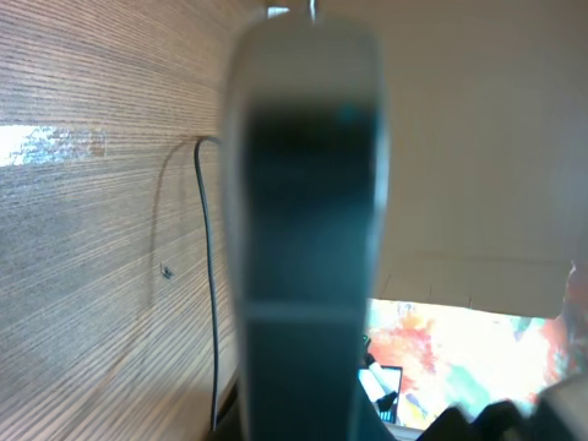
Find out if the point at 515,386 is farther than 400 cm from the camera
No
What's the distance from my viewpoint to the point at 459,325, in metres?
2.340 m
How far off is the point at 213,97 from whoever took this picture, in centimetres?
38.7 cm
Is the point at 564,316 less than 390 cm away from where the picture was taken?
Yes
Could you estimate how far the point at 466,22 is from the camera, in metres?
0.802 m
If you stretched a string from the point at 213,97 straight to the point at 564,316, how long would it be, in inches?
99.0 in
